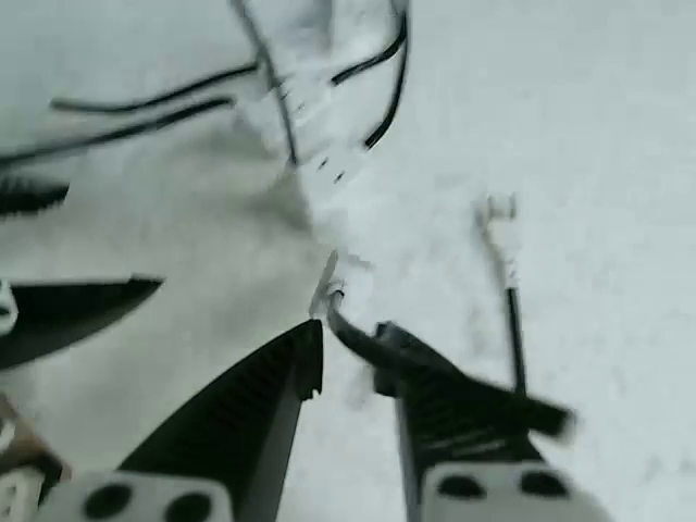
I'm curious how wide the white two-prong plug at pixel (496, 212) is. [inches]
around 0.7in
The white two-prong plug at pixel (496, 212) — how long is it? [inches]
around 1.8in
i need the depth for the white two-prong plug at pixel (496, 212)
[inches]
around 11.1in
